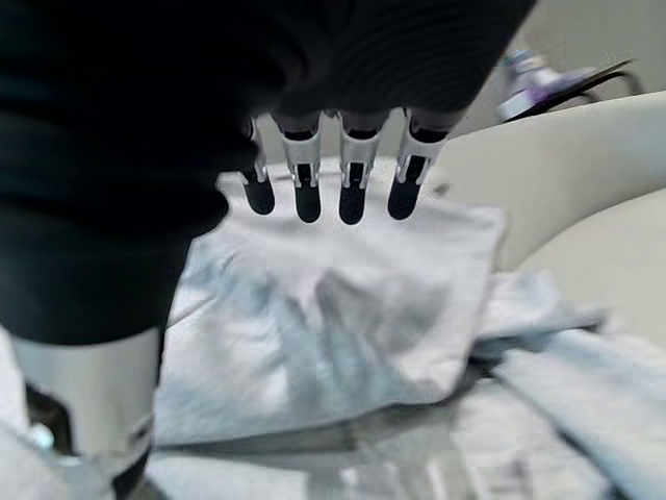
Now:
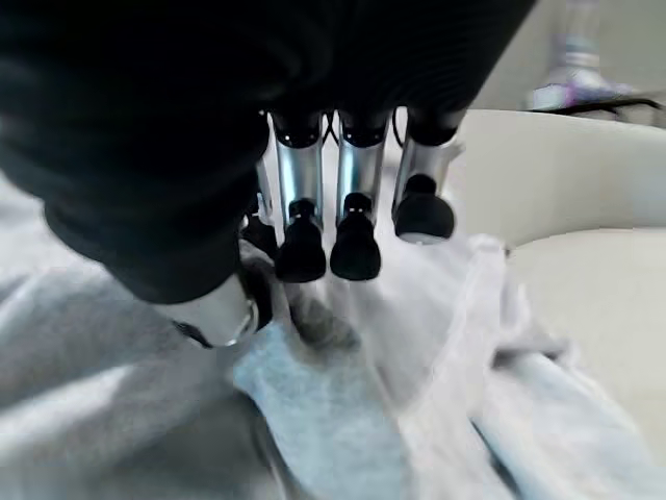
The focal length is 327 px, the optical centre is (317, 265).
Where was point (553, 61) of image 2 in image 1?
[509, 74]
